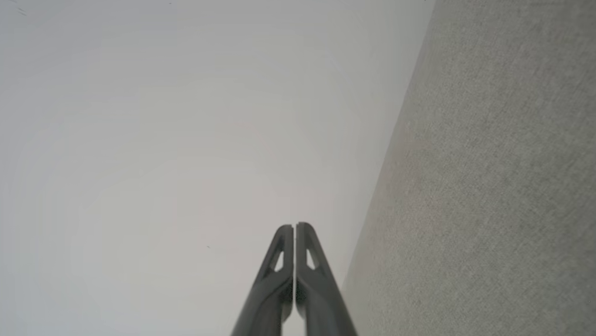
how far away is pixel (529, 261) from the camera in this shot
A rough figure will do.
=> around 16 centimeters
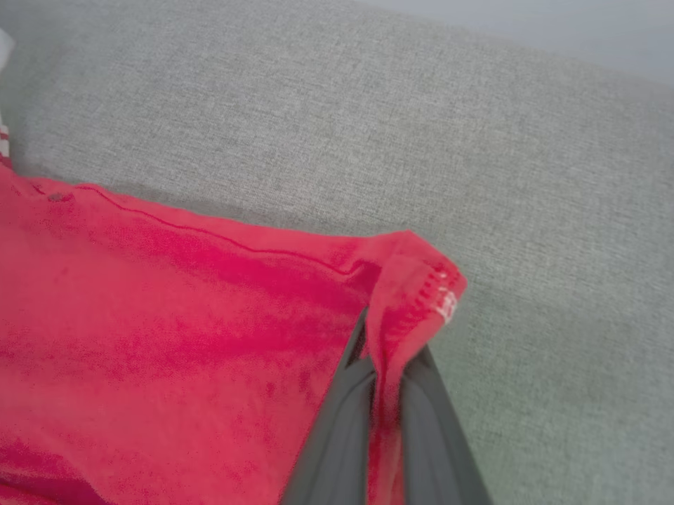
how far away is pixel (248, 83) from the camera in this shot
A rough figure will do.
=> around 23 centimeters
